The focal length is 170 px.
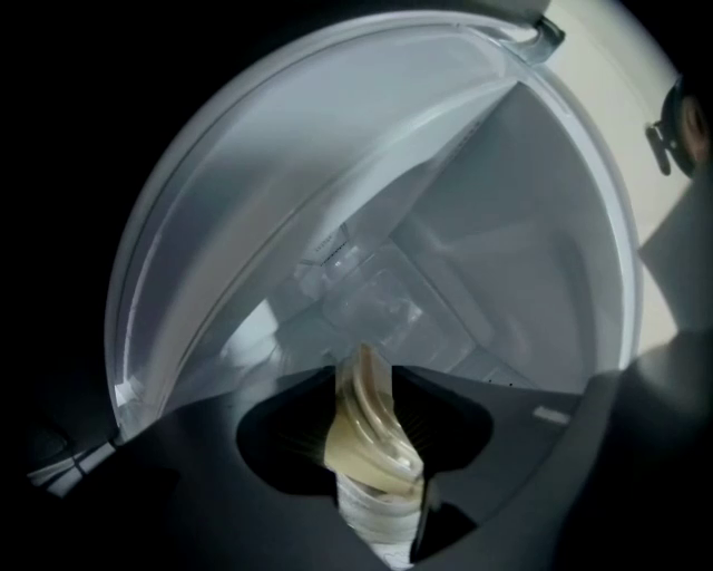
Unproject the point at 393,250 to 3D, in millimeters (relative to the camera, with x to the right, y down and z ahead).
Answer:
(61, -58, 286)

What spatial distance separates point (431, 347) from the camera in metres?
0.30

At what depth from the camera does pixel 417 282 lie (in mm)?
292

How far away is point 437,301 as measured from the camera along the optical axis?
11.53 inches

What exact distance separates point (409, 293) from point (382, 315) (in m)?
0.06

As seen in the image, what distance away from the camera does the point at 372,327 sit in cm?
29.9

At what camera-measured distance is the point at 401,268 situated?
29.0 cm

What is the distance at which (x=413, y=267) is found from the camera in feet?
0.94

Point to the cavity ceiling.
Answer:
(333, 146)

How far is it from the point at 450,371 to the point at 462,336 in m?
0.07

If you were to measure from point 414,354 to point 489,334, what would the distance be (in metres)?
0.14

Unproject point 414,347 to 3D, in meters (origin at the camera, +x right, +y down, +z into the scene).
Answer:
(0.107, 0.121, 0.299)

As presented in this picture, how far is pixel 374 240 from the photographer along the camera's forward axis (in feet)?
0.75

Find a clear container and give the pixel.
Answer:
(399,310)

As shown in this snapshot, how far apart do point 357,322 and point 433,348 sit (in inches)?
6.23

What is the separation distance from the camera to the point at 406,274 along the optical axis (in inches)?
11.49
